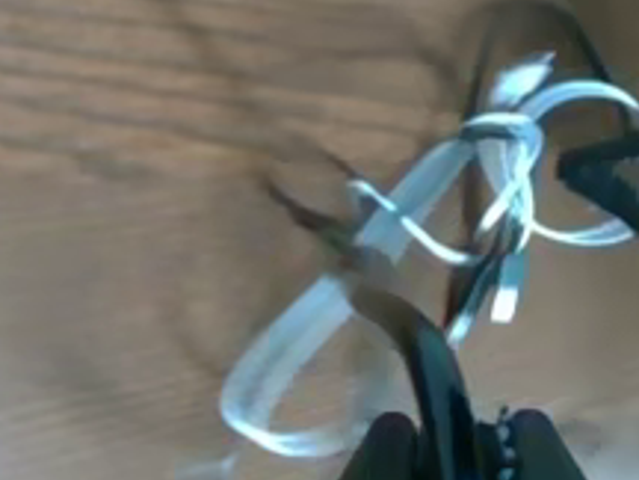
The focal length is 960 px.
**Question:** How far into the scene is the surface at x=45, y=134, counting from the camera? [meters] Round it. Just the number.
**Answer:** 0.37

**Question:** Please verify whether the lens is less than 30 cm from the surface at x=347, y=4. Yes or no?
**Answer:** no

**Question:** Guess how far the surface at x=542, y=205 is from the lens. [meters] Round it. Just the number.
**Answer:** 0.56

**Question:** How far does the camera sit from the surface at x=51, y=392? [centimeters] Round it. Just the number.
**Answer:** 38

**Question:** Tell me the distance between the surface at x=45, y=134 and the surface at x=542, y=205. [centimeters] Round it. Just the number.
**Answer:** 30

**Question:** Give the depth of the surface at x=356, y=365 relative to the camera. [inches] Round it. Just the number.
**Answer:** 18

